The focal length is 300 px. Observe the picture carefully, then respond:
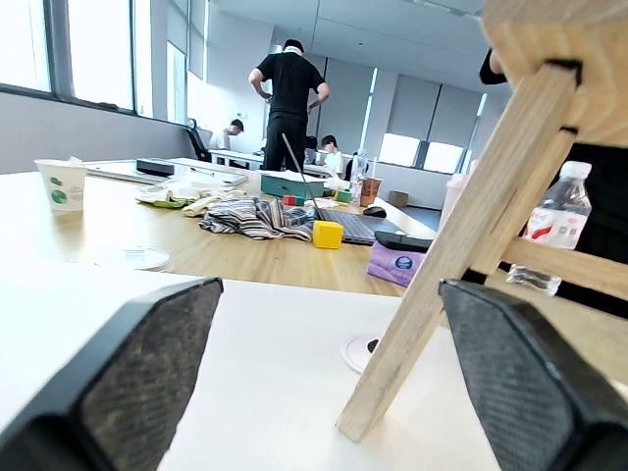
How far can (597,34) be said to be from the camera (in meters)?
0.094

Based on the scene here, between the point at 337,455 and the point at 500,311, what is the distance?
0.148m

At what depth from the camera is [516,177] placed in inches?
4.82

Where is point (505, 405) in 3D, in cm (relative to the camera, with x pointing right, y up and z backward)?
(3.9, -3.2, -6.4)

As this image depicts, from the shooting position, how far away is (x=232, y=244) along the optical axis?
0.493m

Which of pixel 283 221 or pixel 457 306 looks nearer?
pixel 457 306

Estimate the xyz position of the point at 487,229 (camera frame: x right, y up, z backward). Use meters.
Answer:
(0.072, 0.013, -0.132)

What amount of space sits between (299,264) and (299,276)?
0.152 ft

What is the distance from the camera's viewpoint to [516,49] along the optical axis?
114 millimetres

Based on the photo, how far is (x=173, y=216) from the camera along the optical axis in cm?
58.4

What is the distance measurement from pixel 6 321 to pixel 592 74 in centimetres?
38.7

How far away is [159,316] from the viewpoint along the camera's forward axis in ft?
0.212

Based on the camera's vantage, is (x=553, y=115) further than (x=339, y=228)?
No

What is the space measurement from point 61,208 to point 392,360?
60.7cm

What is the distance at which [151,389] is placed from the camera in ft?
0.201

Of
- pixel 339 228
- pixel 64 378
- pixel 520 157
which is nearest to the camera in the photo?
pixel 64 378

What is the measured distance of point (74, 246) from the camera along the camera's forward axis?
1.262 feet
